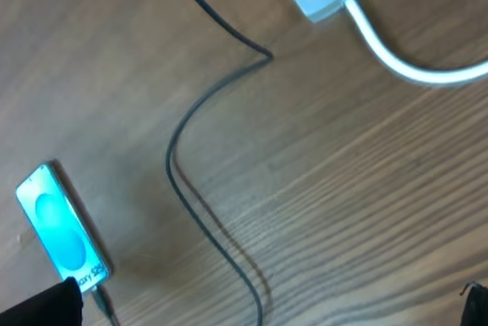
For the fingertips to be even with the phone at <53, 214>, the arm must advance 30.0 centimeters.
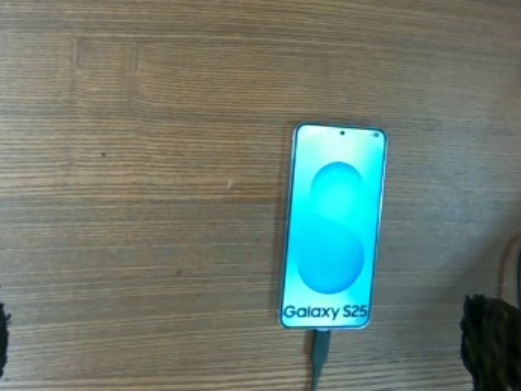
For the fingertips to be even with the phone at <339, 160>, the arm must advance 23.7 centimeters.
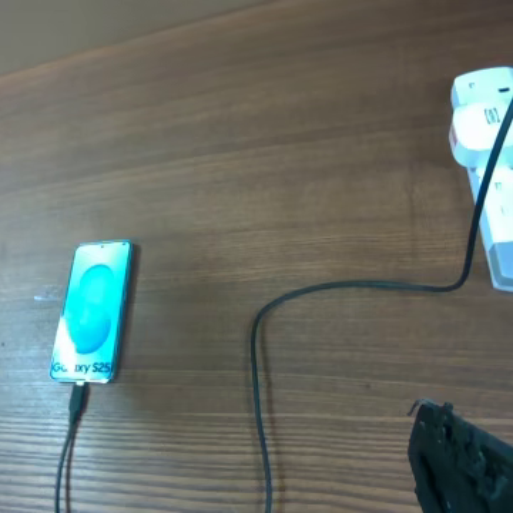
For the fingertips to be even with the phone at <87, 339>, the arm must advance 30.1 centimeters.
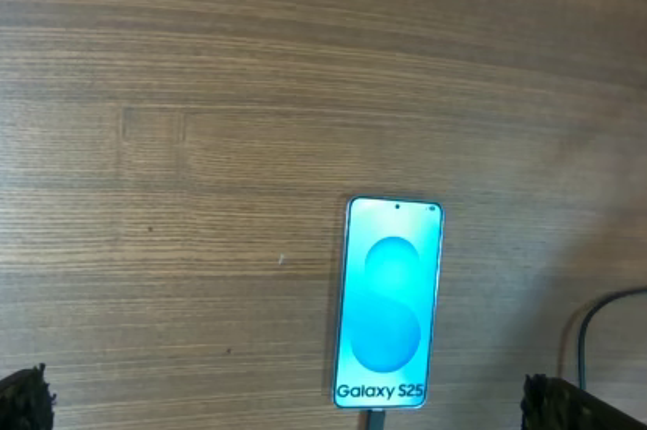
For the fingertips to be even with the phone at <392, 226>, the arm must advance 23.9 centimeters.
